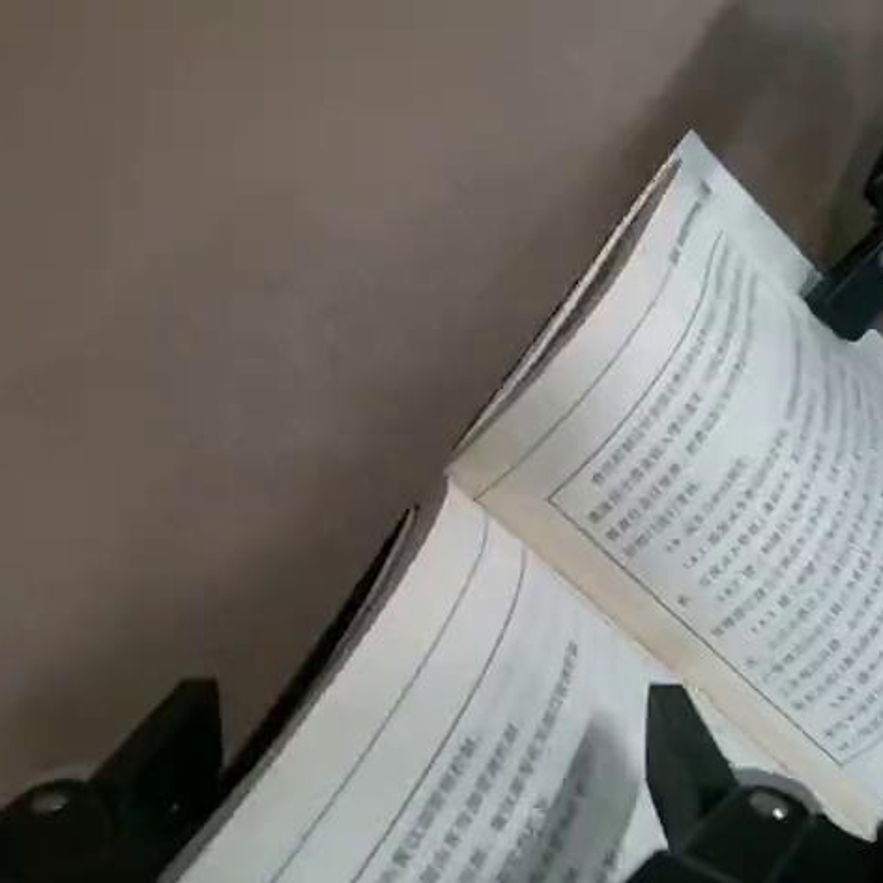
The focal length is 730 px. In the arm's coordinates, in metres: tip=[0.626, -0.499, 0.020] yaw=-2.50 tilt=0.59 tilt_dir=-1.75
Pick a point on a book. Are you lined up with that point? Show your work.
Book: at (717, 496)
Where the gripper would land: (438, 694)
Offset right in the image: about 0.071 m
Offset up in the image: about 0.048 m
Image right, in the arm's axes = (cos(yaw), sin(yaw)) = (cos(-2.50), sin(-2.50)) = (-0.801, -0.598)
Image up, in the arm's axes = (-sin(yaw), cos(yaw)) = (0.598, -0.801)
Move = offset right * image right + offset up * image up = 0.071 * (-0.801, -0.598) + 0.048 * (0.598, -0.801) = (-0.028, -0.081) m
Target = tip + move = (0.626, -0.499) + (-0.028, -0.081) = (0.598, -0.580) m
Distance to move = sqrt((-0.028)^2 + (-0.081)^2) = 0.086 m
Lined up (within 0.02 m)? 0.086 >= 0.02, so no
